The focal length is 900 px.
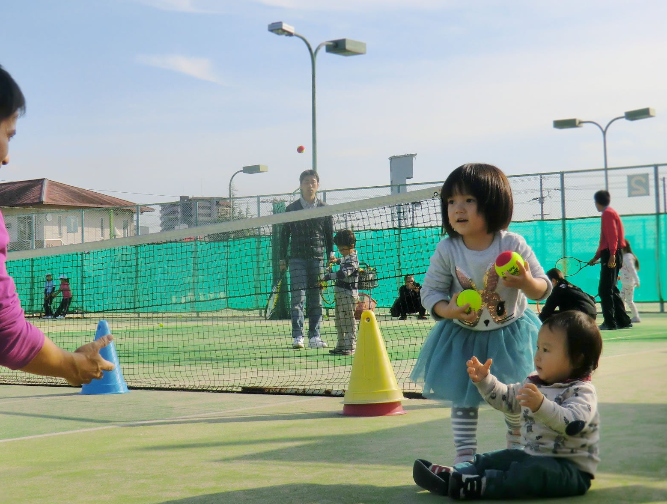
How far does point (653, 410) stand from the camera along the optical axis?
5.16 metres

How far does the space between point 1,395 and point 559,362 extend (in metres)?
5.11

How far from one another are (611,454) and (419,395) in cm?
231

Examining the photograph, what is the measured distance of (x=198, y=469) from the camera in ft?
12.8

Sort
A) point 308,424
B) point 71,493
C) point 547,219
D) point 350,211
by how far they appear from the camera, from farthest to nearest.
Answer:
point 547,219 → point 350,211 → point 308,424 → point 71,493

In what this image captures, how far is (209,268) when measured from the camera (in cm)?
1877

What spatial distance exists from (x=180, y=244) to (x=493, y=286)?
15.9 metres

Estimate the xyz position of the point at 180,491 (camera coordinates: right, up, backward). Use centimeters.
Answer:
(-58, -91, -346)

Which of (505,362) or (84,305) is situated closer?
(505,362)

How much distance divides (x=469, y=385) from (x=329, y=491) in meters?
0.73

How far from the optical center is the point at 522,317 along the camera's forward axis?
152 inches

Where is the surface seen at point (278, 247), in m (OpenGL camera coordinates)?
(-0.71, 0.06, -11.77)

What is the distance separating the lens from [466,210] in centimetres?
379

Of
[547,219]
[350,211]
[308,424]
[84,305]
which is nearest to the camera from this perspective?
[308,424]

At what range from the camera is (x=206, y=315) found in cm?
1937

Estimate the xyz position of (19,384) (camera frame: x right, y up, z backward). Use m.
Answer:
(-2.79, -1.18, -7.97)

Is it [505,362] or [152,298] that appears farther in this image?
[152,298]

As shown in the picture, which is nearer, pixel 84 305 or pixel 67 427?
pixel 67 427

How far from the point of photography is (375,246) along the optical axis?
9680 mm

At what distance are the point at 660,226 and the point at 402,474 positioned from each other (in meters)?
14.0

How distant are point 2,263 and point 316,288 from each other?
7.37 m

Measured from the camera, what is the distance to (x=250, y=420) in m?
5.30

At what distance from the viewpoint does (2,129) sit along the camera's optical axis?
242cm
